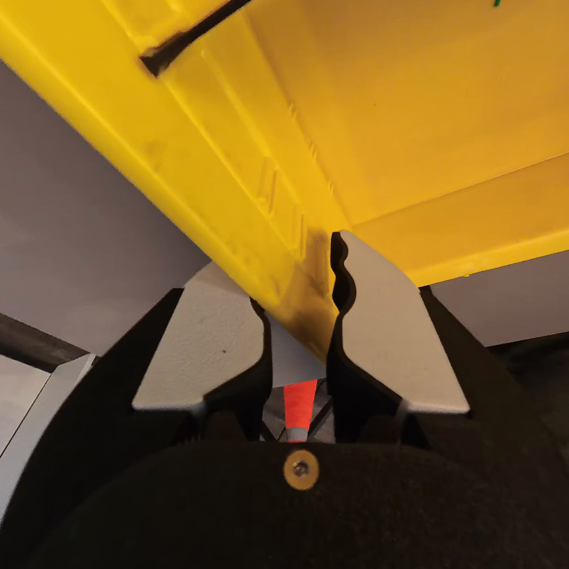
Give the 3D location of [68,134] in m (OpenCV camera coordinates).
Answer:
(-0.115, -0.081, 0.164)

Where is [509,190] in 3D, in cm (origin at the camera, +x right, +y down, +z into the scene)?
(12.3, -5.1, 15.2)

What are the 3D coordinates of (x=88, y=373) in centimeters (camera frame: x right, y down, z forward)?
(-4.3, 1.9, 7.4)

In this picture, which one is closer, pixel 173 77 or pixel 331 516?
pixel 331 516

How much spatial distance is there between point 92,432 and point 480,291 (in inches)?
10.60

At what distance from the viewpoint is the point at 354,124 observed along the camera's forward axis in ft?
0.471

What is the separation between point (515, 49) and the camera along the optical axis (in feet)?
0.376

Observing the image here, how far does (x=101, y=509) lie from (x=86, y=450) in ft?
0.047

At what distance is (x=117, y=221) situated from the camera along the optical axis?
0.212 m

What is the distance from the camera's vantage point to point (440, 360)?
0.072m

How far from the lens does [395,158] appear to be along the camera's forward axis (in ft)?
0.513

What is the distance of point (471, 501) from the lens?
4.8 cm

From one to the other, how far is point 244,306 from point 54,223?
0.200m

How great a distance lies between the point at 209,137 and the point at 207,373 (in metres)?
0.060

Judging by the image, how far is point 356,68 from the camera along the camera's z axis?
0.125 metres

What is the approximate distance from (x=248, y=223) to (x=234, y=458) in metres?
0.060

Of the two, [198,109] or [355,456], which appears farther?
[198,109]

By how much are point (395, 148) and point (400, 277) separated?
92mm

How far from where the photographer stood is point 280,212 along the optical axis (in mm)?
110

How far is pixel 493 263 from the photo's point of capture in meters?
0.147
